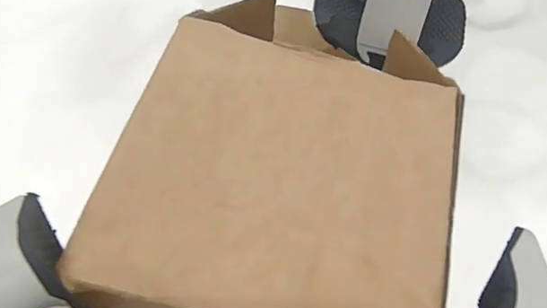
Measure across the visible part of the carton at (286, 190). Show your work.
Real size ≈ 7.9 cm
Edges: (117, 146), (450, 234)
Apparent size = sqrt((450 - 117)^2 + (234 - 146)^2) = 344 px
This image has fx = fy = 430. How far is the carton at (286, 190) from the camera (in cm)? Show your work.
Distance from the camera = focal length * real size / apparent size = 430 * 7.9 / 344 = 9.9 cm
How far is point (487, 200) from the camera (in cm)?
20.2
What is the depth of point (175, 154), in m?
0.098
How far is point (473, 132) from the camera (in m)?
0.221
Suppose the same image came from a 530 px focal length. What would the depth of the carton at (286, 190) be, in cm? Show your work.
Distance from the camera = focal length * real size / apparent size = 530 * 7.9 / 344 = 12.2 cm
